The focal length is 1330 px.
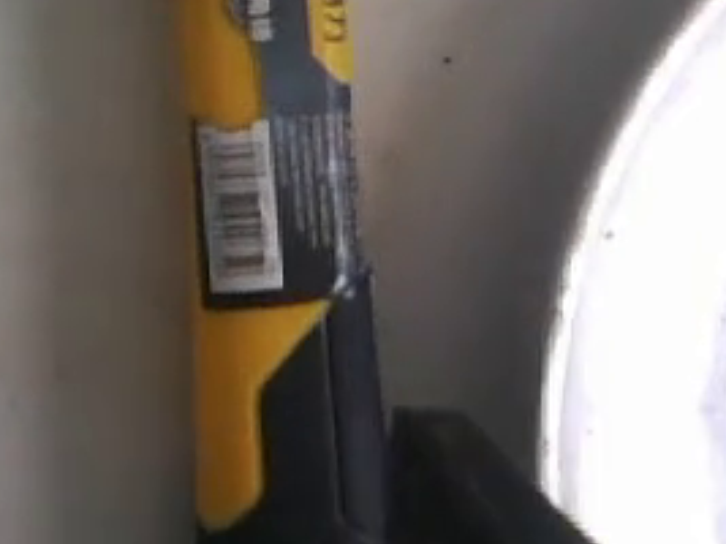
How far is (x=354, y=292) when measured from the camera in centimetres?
18.9

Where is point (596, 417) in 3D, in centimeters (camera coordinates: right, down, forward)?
(3.5, 2.2, 21.5)

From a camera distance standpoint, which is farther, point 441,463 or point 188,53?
point 188,53

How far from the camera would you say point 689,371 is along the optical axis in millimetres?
223

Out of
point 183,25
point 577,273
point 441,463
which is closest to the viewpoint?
point 441,463

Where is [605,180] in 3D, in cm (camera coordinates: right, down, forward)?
(3.5, -1.4, 20.3)

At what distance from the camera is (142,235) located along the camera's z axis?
0.198m

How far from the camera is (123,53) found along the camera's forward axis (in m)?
0.193

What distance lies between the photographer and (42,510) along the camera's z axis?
0.654ft

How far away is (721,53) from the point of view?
20.9 centimetres

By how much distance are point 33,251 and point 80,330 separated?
0.014 metres

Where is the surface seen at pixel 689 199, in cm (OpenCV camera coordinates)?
(5.0, -1.2, 21.7)

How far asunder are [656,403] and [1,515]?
0.102 meters

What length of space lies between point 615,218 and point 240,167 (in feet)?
0.199

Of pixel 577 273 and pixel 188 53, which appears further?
pixel 577 273

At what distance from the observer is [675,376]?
0.729ft

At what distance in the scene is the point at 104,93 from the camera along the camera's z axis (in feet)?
0.633

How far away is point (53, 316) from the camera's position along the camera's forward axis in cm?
19.6

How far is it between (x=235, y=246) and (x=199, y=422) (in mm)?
26

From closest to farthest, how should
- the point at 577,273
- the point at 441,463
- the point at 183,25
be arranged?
the point at 441,463 → the point at 183,25 → the point at 577,273

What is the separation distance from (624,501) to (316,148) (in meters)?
0.079

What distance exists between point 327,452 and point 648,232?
6.3cm

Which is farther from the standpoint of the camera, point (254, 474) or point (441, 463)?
point (254, 474)
